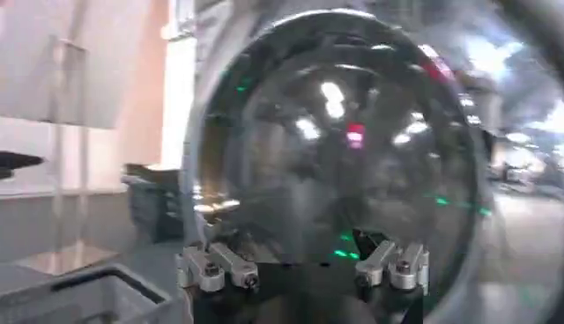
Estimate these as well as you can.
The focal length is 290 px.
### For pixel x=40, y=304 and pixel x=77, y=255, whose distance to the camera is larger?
pixel x=77, y=255

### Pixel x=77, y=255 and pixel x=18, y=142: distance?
2.2 m

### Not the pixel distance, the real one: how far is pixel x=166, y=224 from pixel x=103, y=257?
0.4 m

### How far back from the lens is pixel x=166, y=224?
1.8 m

